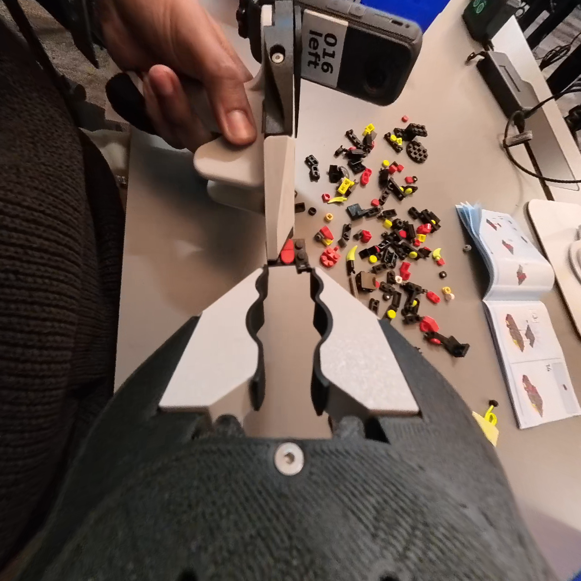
range to the open booklet seen at (528, 314) ... 12 in
range to point (10, 158) ... 5 in
range to point (86, 323) ... 7 in
range to point (84, 428) ... 6 in
range to point (96, 315) ... 7 in
range to point (269, 304) ... 8 in
point (515, 245) distance from viewpoint ... 12 in
